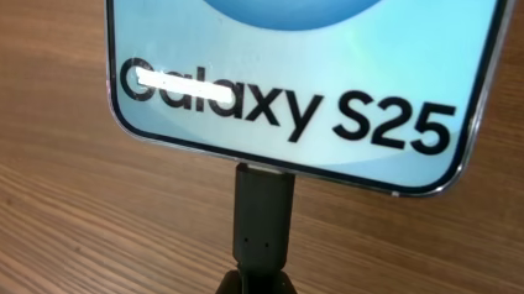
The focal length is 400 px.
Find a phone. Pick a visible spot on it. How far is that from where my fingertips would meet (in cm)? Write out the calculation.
Where the fingertips would meet: pixel (257, 289), depth ≈ 9.5 cm
Phone: pixel (307, 31), depth ≈ 6.5 cm
Forward = object depth − fingertip depth = 6.5 − 9.5 = -3.0 cm
Right of the fingertips ≈ 0.8 cm
Down from the fingertips ≈ -5.3 cm
Total distance = √(forward² + right² + down²) = √((-3.0)² + 0.8² + (-5.3)²) = 6.1 cm
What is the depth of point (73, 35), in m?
0.40
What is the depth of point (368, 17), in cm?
6.1
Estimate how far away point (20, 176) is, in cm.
40.3
